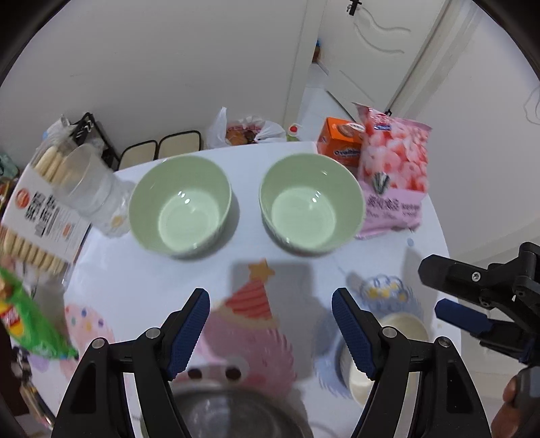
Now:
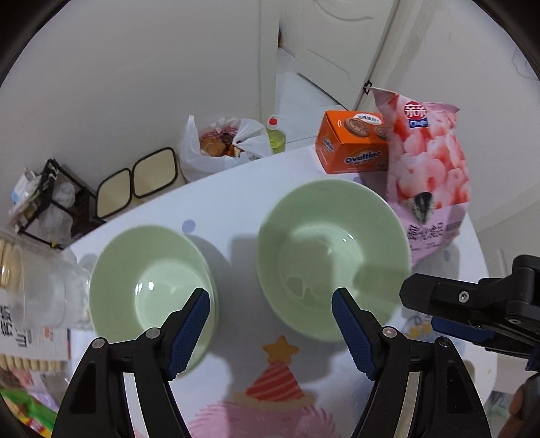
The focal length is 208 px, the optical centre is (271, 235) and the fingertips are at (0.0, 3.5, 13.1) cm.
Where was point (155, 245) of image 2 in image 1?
[188, 176]
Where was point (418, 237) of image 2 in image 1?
[376, 205]
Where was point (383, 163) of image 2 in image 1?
[359, 156]
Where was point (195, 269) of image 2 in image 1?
[215, 198]
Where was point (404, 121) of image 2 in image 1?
[372, 124]
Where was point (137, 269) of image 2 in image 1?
[168, 193]
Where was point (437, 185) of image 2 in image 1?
[392, 170]
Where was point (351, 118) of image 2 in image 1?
[343, 124]
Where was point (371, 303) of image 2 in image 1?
[331, 243]
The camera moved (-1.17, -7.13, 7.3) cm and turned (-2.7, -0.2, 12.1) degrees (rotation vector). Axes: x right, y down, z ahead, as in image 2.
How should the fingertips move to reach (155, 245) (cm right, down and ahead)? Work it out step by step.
Match in image 1: (188, 176)
Lens distortion: too large to triangulate
Depth by eye ≈ 14.9 cm
Right of the camera ≈ -9.3 cm
Down from the camera ≈ 0.8 cm
From the fingertips = (right, down, depth) - fingertips = (-9.3, 0.8, 14.9) - (0.0, 3.5, 13.1) = (-9.3, -2.7, 1.8) cm
Would closing now pinch that exact spot? no
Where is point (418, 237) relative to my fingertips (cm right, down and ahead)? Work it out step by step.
Match in image 1: (376, 205)
Lens distortion: too large to triangulate
Depth by eye ≈ 14.1 cm
Right of the camera ≈ 12.2 cm
Down from the camera ≈ 0.2 cm
From the fingertips = (right, down, depth) - fingertips = (12.2, 0.2, 14.1) - (0.0, 3.5, 13.1) = (12.2, -3.3, 1.0) cm
Would closing now pinch that exact spot? no
